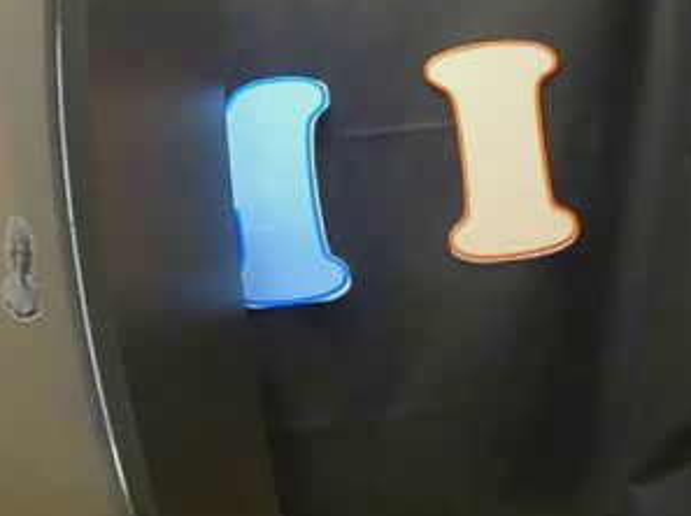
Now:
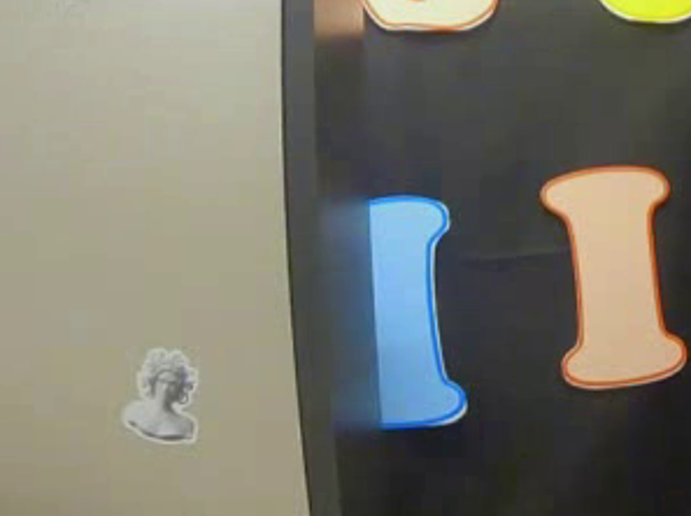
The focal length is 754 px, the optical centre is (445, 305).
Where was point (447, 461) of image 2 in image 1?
[334, 337]
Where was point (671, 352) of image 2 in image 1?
[561, 224]
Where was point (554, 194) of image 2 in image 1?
[438, 69]
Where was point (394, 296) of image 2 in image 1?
[270, 175]
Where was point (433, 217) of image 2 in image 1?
[313, 96]
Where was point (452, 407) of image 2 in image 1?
[336, 283]
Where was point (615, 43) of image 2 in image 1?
out of view
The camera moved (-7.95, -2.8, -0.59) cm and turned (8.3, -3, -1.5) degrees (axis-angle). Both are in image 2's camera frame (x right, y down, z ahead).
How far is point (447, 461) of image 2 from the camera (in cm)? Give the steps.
In image 1: (334, 337)
Lens distortion: too large to triangulate
Depth by eye ≈ 78.6 cm
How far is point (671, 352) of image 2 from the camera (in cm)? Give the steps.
In image 1: (561, 224)
Lens distortion: too large to triangulate
Depth by eye ≈ 79.5 cm
